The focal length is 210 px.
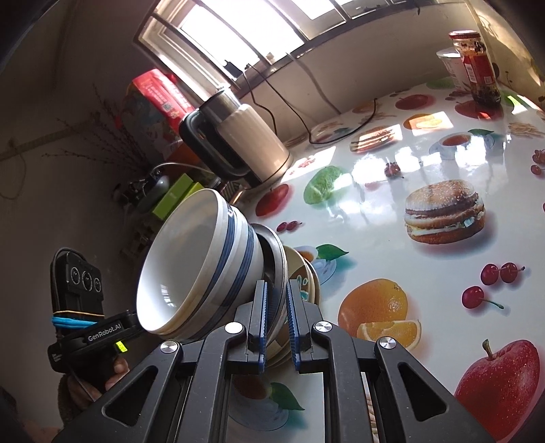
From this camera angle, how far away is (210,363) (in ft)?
0.189

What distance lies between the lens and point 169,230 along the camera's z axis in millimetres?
178

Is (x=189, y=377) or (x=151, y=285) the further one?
(x=151, y=285)

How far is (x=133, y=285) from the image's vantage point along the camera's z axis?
894 mm

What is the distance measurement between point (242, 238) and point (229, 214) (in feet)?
0.056

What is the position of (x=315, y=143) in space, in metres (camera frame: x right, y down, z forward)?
(0.098, -0.202, 0.442)

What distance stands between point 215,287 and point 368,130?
0.402 meters

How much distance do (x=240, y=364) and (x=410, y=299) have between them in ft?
0.481

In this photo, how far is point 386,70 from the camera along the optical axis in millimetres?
362

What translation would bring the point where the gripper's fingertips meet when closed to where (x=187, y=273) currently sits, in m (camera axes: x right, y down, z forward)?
(-0.072, -0.001, 0.035)

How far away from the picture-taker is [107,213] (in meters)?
0.846

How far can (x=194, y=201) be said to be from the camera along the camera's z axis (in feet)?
0.546

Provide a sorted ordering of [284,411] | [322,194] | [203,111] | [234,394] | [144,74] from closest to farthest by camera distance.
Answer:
[284,411] < [234,394] < [322,194] < [203,111] < [144,74]

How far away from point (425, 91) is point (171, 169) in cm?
73.5

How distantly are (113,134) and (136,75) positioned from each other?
1.082 ft

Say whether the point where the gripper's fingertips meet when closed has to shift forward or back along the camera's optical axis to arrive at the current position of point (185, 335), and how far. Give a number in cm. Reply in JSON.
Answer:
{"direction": "back", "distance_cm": 2.2}

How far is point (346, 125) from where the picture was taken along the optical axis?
424 mm

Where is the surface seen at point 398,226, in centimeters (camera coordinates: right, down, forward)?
(13.1, -0.5, 19.0)

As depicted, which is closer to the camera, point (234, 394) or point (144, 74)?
point (234, 394)

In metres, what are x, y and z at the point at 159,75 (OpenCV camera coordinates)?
(-0.392, -0.541, 0.496)

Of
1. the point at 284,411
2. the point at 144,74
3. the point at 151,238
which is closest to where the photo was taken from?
the point at 284,411

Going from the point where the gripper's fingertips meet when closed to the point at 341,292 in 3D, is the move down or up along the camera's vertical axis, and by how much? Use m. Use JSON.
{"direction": "down", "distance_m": 0.023}

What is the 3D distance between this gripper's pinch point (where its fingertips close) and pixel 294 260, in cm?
8.9

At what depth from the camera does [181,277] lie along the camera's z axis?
16.3 centimetres

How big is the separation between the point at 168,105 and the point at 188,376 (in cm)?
73.2

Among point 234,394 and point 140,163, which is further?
point 140,163

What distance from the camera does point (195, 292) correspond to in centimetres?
10.0
